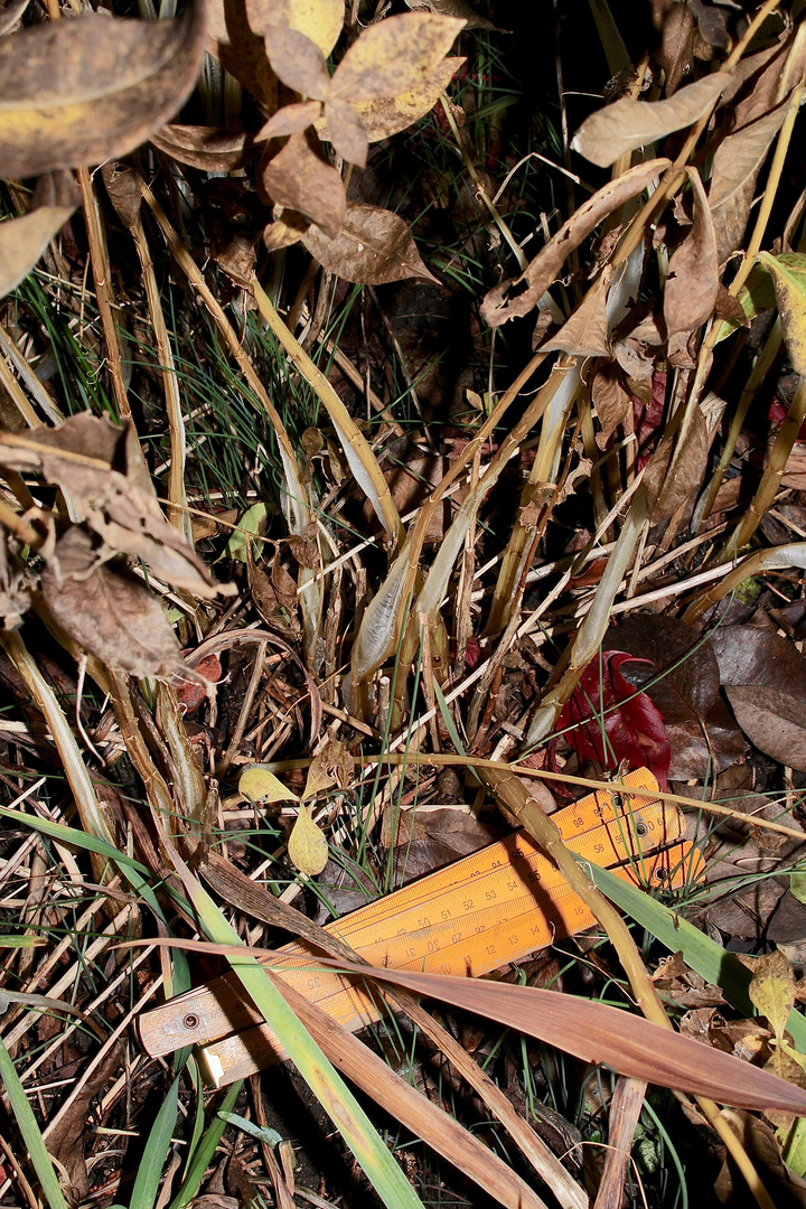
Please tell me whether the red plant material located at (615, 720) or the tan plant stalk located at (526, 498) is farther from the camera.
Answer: The red plant material
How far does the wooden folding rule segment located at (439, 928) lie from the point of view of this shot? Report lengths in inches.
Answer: 15.0 in
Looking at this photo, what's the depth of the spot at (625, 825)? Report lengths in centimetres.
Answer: 40.3 cm
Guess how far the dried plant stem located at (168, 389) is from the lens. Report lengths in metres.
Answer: 0.344 m
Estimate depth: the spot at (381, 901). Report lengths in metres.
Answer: 0.389 m
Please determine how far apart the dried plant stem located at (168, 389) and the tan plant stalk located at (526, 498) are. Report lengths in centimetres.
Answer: 13.4 cm
